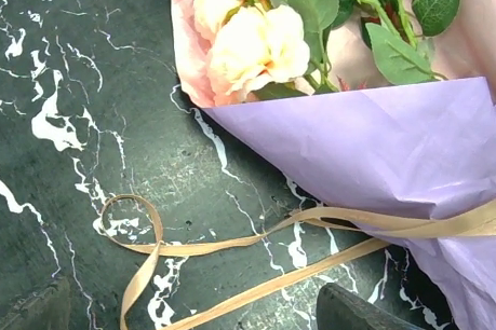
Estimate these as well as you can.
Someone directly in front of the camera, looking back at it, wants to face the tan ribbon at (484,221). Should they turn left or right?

left

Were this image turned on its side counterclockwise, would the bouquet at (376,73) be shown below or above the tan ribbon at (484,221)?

below

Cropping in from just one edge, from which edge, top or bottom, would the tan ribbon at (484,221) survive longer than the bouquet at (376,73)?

top

